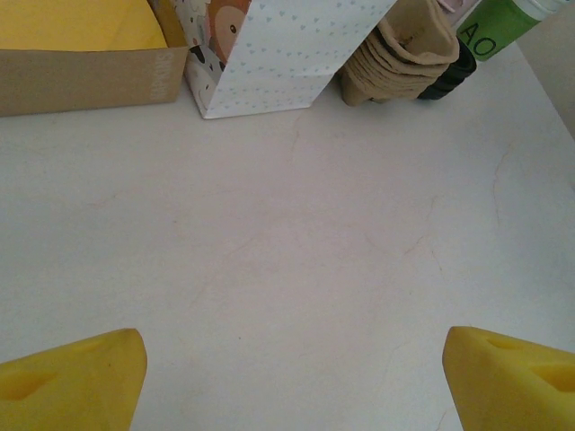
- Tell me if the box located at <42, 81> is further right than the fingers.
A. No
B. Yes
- A.
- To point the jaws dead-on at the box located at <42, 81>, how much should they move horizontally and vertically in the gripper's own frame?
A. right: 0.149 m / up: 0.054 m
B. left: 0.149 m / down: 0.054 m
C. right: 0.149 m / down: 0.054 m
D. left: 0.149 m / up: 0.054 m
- D.
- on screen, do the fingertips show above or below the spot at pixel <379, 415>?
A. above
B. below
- A.
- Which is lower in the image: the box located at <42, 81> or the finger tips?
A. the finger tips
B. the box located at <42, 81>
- A.
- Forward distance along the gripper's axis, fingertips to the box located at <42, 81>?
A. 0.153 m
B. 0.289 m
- A.
